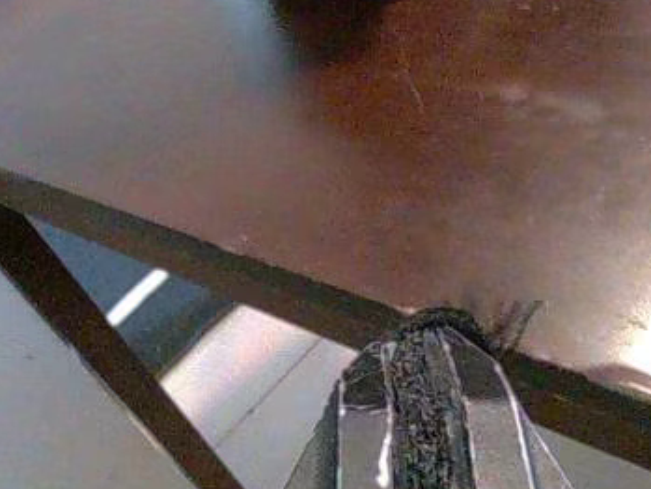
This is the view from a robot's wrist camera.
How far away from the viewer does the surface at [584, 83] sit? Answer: 0.303 m.
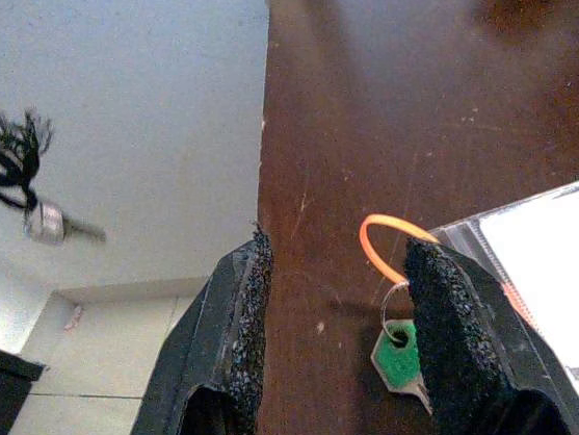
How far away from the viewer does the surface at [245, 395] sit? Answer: 0.072 m.
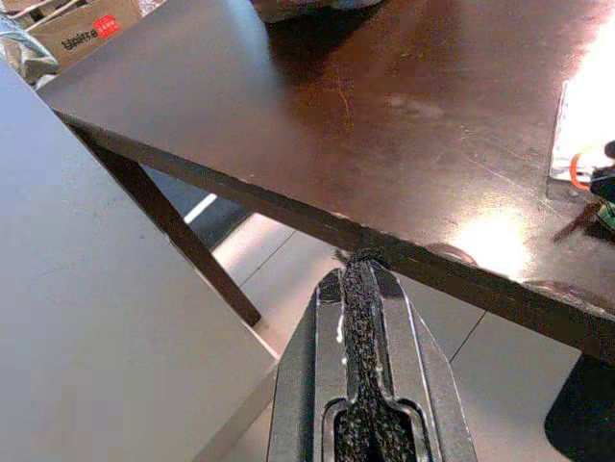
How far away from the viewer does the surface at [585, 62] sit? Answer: 0.272 m.
